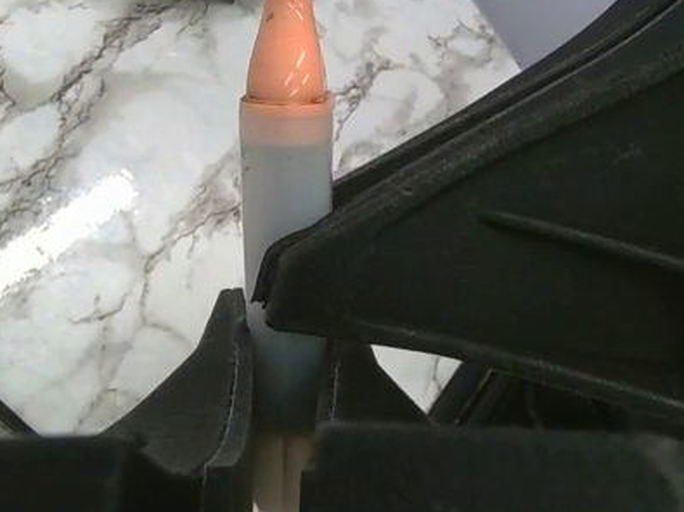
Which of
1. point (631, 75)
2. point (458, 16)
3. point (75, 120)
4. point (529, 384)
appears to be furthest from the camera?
point (458, 16)

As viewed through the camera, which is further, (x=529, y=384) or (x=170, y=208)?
(x=529, y=384)

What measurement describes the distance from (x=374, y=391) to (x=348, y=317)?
0.017 meters

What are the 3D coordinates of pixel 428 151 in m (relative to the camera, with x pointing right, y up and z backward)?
(0.015, 0.018, -0.116)

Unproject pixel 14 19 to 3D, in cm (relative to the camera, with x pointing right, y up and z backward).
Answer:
(-18.5, 13.4, -37.4)

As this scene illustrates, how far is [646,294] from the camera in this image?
0.112 m

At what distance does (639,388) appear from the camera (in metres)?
0.110

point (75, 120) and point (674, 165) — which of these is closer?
point (674, 165)

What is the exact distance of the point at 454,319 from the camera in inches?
4.35

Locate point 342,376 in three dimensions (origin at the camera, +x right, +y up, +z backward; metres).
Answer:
(0.000, -0.017, -0.099)

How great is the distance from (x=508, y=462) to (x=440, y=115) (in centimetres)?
55.2

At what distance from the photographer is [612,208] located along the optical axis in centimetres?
10.7

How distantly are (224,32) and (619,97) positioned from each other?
1.319 feet

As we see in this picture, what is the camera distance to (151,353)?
36.9 cm

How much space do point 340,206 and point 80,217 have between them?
0.960 feet

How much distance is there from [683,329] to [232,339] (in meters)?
0.076

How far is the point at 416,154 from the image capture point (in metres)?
0.117

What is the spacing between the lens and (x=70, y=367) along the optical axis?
13.50 inches

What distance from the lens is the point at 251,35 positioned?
47.2 cm

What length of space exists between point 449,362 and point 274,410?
1.285ft

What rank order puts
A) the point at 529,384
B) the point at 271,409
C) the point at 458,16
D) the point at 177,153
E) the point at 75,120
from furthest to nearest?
the point at 458,16 → the point at 529,384 → the point at 177,153 → the point at 75,120 → the point at 271,409

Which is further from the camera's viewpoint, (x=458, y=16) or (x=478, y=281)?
(x=458, y=16)

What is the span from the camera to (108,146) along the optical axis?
0.387 m
